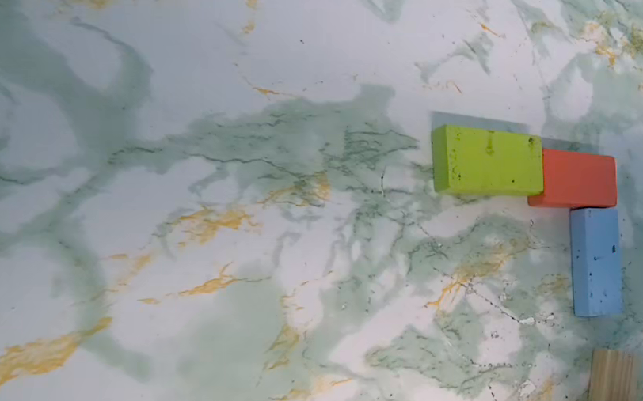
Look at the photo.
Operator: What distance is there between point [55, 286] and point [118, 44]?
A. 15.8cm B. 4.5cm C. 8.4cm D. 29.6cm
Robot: C.
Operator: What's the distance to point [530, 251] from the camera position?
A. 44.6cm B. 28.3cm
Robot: B.
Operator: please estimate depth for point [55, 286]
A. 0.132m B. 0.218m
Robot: B.
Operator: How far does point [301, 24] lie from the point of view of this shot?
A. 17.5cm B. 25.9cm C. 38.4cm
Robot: B.
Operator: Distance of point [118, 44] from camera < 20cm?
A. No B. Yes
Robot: A.
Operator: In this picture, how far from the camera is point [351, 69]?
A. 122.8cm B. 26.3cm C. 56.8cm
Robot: B.
